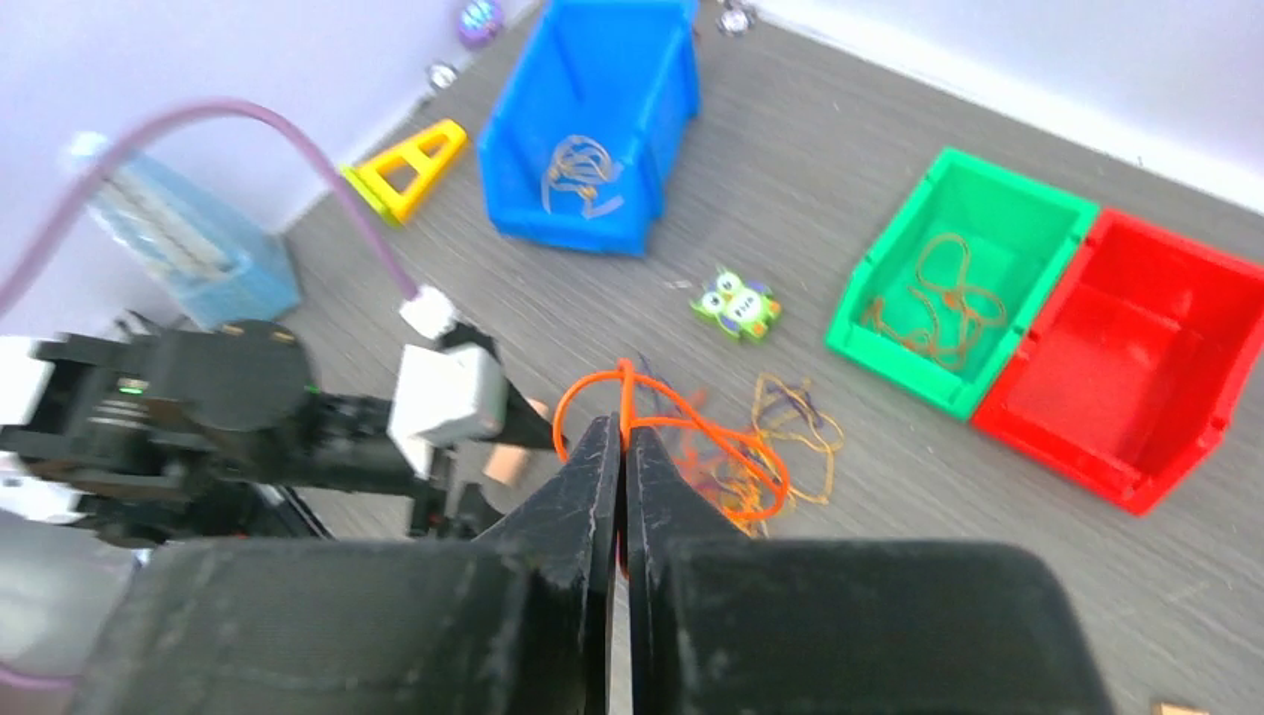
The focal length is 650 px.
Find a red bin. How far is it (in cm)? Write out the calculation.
Position in the image: (1112, 398)
Edge pixels: (1069, 477), (1199, 244)
Span in pixels = √((1199 − 1069)² + (477 − 244)²) = 267 px
Real span ≈ 18.4 cm
Depth = focal length × real span ÷ span in pixels = 650 × 18.4 ÷ 267 = 44.8 cm
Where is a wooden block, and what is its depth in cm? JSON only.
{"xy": [503, 472], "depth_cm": 54.2}
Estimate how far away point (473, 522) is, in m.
0.345
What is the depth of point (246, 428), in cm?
29.0
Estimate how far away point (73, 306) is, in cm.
68.3
